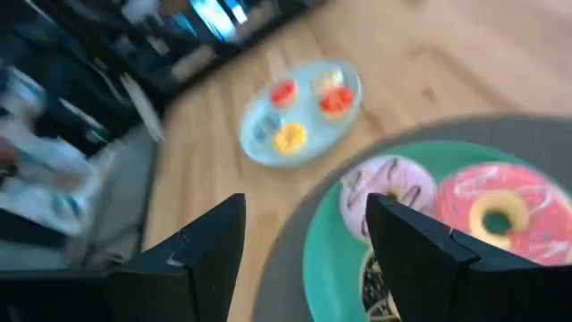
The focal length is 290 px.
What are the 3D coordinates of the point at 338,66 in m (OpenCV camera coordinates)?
(0.079, -0.140, 0.435)

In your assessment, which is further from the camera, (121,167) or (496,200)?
(121,167)

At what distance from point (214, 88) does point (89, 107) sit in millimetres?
356

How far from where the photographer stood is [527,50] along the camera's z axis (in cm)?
29.5

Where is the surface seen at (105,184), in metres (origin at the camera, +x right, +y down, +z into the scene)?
(-1.598, 0.215, 2.579)

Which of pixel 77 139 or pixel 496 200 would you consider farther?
pixel 77 139

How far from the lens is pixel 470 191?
198mm

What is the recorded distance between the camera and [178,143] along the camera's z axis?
0.567 meters

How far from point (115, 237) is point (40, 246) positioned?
653 mm

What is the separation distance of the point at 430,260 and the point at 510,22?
37.9 centimetres

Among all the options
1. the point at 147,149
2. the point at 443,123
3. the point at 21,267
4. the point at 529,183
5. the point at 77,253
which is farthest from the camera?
the point at 77,253

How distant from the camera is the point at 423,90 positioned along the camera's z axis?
1.099ft

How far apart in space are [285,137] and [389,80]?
15.2cm

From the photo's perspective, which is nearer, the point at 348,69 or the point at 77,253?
the point at 348,69

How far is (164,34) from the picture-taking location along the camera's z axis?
0.579 m

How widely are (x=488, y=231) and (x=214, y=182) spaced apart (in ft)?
1.135

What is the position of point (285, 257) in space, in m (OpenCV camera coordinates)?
(0.000, 0.101, 0.304)

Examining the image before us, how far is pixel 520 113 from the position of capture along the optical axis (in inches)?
10.39

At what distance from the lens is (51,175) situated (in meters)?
2.455

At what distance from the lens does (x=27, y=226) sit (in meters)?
2.140

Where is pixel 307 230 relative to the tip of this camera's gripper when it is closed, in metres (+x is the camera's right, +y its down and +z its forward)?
(0.012, 0.055, 0.199)

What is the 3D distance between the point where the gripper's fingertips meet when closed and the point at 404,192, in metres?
0.159

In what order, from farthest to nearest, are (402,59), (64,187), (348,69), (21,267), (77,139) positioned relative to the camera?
(64,187) → (21,267) → (77,139) → (348,69) → (402,59)

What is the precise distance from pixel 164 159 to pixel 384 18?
45.6 centimetres

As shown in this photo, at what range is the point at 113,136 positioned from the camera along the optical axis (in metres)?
0.747

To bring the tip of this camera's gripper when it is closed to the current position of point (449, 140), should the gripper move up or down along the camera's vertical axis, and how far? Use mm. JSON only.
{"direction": "up", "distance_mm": 38}

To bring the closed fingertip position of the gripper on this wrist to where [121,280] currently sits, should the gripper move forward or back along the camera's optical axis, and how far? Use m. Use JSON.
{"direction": "back", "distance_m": 0.074}
